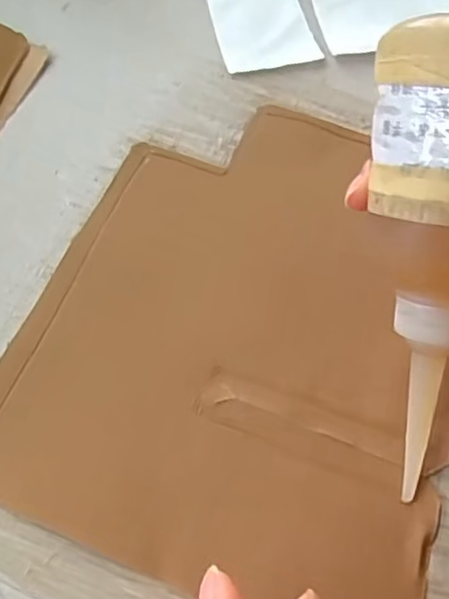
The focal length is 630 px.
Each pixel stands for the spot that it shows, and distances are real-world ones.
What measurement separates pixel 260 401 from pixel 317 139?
0.15 meters

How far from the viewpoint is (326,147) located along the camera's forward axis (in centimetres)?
34.6

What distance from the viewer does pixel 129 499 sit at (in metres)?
0.26

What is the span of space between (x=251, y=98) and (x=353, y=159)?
0.07 meters

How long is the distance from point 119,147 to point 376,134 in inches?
6.63

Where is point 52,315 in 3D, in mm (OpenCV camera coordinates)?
(-79, 7, 294)

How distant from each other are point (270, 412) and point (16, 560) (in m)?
0.11

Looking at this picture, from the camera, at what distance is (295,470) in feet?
0.88

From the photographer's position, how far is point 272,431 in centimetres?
27.3

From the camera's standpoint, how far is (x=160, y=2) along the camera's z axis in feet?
1.30

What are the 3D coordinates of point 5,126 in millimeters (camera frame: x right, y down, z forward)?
(-124, -98, 348)

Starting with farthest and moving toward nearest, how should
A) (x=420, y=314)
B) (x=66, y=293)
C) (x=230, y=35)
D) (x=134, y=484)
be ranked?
1. (x=230, y=35)
2. (x=66, y=293)
3. (x=134, y=484)
4. (x=420, y=314)

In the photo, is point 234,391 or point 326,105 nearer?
point 234,391

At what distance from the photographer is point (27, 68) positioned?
0.37 metres

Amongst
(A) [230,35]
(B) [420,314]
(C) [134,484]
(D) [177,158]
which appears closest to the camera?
(B) [420,314]

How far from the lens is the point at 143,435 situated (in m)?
0.27

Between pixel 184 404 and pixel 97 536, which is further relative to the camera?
pixel 184 404

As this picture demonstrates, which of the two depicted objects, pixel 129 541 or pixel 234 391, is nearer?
pixel 129 541

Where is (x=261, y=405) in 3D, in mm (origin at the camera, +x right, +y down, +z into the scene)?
(16, 45, 276)

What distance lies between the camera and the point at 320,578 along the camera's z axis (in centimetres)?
25.0

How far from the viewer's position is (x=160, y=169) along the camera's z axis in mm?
339

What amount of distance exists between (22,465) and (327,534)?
0.12 metres

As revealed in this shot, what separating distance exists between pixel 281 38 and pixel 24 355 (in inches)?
9.98
